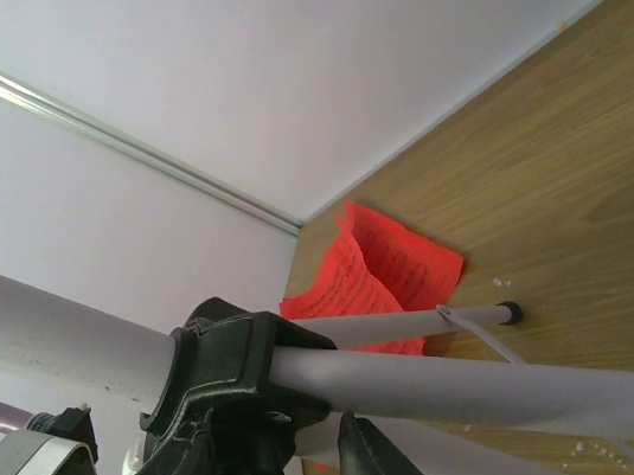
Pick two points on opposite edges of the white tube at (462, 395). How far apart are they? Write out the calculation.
Actual size: about 1.3 cm
Endpoints: (460, 421), (466, 360)
Apparent size = sqrt((466 - 460)^2 + (421 - 360)^2) = 61 px
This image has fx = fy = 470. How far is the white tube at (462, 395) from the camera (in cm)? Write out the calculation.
Depth = focal length * actual size / apparent size = 470 * 1.3 / 61 = 10.0 cm
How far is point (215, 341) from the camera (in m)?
0.11
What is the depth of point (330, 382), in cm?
9.6
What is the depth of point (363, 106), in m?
0.62
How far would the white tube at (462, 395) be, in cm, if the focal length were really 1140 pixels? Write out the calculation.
Depth = focal length * actual size / apparent size = 1140 * 1.3 / 61 = 24.3 cm
